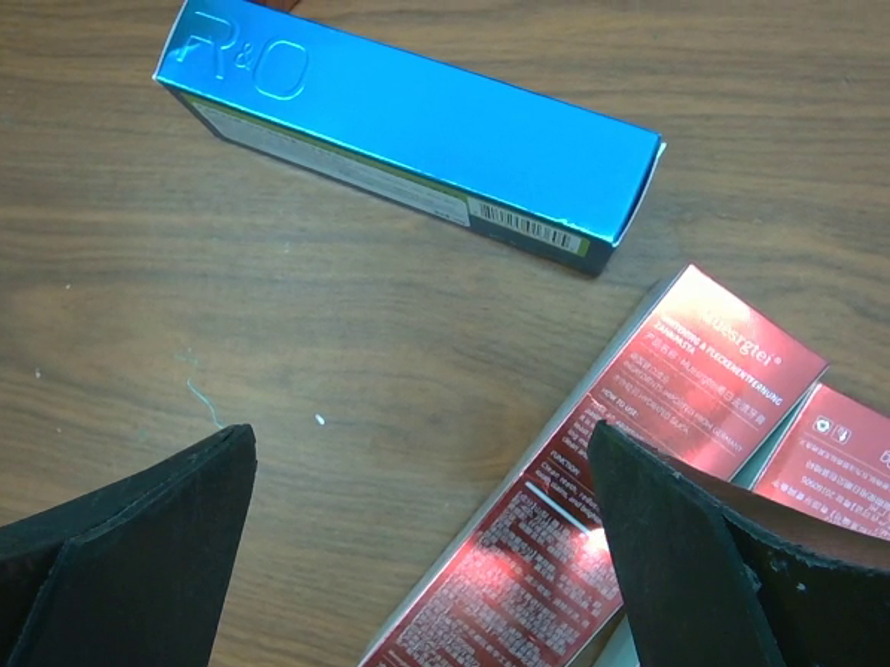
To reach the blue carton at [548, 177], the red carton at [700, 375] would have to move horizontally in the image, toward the left.
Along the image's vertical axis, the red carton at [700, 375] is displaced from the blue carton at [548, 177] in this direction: down.
